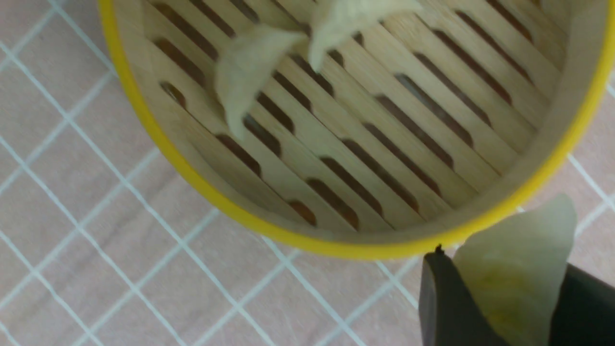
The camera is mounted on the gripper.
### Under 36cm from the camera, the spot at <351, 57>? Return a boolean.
true

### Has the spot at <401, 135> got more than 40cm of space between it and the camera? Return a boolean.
false

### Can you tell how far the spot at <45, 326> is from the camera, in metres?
0.261m

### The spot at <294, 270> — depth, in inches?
9.9in

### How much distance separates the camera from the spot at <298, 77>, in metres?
0.224m

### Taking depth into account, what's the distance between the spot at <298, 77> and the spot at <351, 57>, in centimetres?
2.9cm

